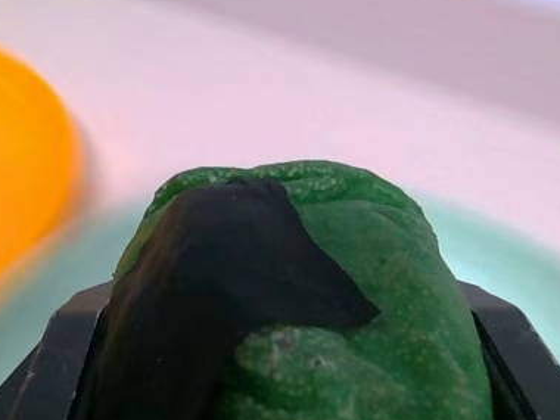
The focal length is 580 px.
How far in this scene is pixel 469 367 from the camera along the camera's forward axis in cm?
6.4

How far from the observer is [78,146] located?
225 millimetres

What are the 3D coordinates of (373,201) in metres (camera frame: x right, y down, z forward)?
(0.013, -0.001, 0.082)

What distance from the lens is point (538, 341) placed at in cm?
7.3

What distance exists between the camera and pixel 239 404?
0.06m

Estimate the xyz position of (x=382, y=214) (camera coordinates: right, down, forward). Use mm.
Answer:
(13, 1, 77)

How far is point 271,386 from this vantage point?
5.5 cm

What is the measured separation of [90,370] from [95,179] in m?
0.16

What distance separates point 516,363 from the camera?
0.226 feet

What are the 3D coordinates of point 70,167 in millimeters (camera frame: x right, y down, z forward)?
(-72, -15, 195)

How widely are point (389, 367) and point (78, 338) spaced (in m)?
0.04

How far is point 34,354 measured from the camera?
6.6cm

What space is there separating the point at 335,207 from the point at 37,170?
152 mm

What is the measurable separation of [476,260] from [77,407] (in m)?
0.15

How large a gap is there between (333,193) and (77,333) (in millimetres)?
38

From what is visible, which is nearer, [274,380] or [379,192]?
[274,380]

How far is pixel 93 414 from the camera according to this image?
0.203ft

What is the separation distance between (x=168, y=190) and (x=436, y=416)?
4.4 centimetres

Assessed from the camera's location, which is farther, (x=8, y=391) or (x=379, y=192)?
(x=379, y=192)

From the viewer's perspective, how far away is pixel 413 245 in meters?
0.07
